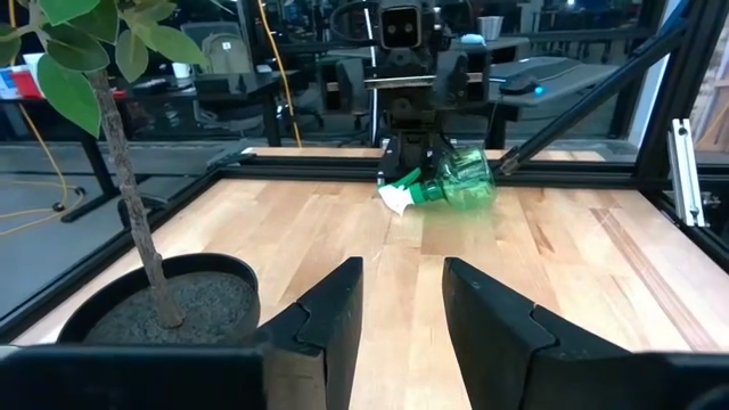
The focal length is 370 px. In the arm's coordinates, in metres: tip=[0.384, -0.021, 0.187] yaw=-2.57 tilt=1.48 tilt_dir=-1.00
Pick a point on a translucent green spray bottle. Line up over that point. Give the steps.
Translucent green spray bottle: pixel (461, 186)
Spot straight below the gripper: below the image
Gap right in the image ≈ 0.120 m
Gap up in the image ≈ 0.404 m
Image right, in the arm's axes = (cos(yaw), sin(yaw)) = (cos(-2.57), sin(-2.57)) = (-0.841, -0.541)
Image up, in the arm's axes = (-sin(yaw), cos(yaw)) = (0.541, -0.841)
Move = gap right × image right + gap up × image up = 0.120 × (-0.841, -0.541) + 0.404 × (0.541, -0.841) = (0.118, -0.405) m
Target = tip + move = (0.384, -0.021) + (0.118, -0.405) = (0.502, -0.426) m
Distance to move = √(0.118² + (-0.405)²) = 0.422 m
Lined up to begin with (within 0.02 m)? 0.422 ≥ 0.02, so no
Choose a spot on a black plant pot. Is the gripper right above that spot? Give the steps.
Black plant pot: pixel (211, 278)
Spot straight below the gripper: below the image
Gap right in the image ≈ -0.140 m
Gap up in the image ≈ 0.153 m
Image right, in the arm's axes = (cos(yaw), sin(yaw)) = (cos(-2.57), sin(-2.57)) = (-0.841, -0.541)
Image up, in the arm's axes = (-sin(yaw), cos(yaw)) = (0.541, -0.841)
Move = gap right × image right + gap up × image up = -0.140 × (-0.841, -0.541) + 0.153 × (0.541, -0.841) = (0.201, -0.053) m
Target = tip + move = (0.384, -0.021) + (0.201, -0.053) = (0.585, -0.074) m
Distance to move = √(0.201² + (-0.053)²) = 0.208 m
Lined up (within 0.02 m)? 0.208 ≥ 0.02, so no
